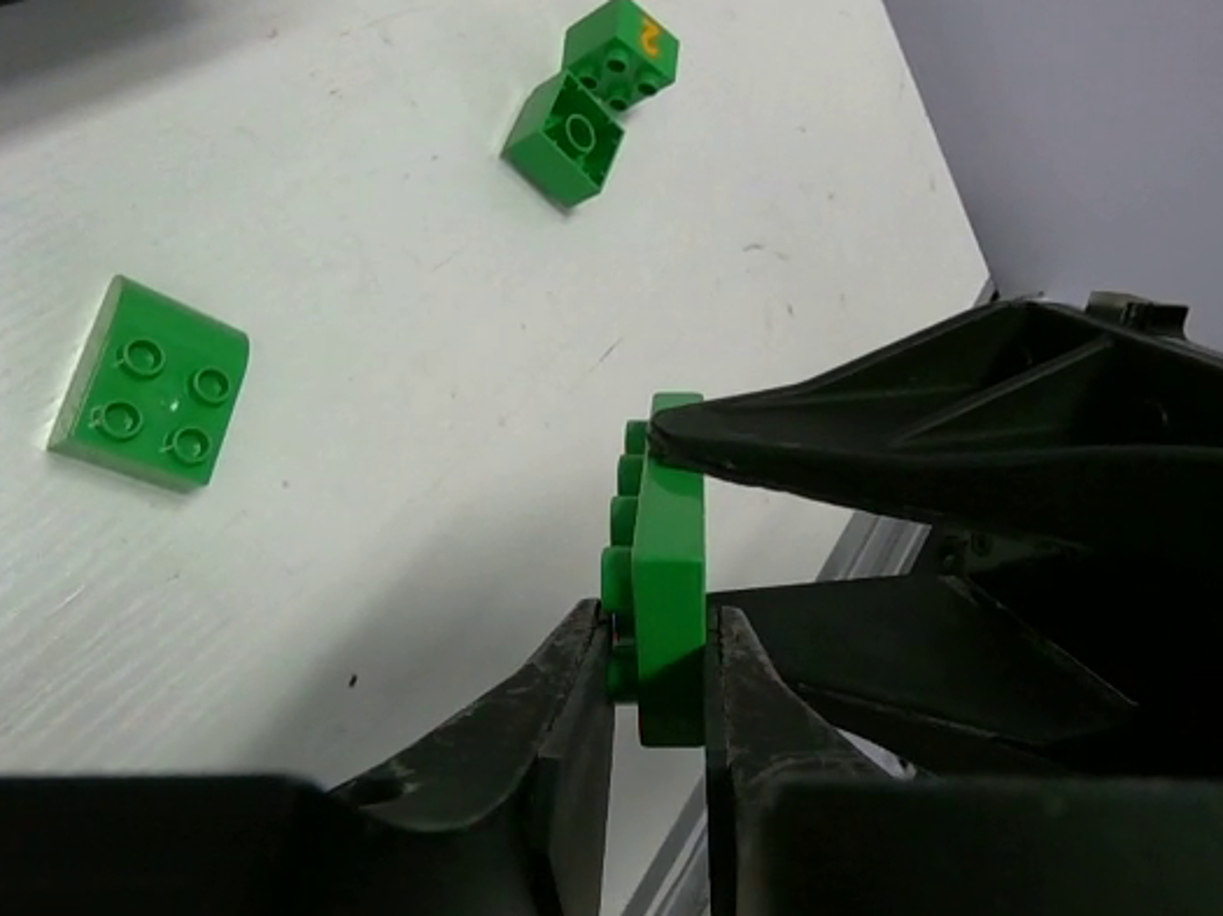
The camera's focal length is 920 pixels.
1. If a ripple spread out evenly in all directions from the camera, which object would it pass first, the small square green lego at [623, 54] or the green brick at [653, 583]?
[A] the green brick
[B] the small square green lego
A
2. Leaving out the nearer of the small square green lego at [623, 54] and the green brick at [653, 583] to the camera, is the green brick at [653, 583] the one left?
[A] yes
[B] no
B
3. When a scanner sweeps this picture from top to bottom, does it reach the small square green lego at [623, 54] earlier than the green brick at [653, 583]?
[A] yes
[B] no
A
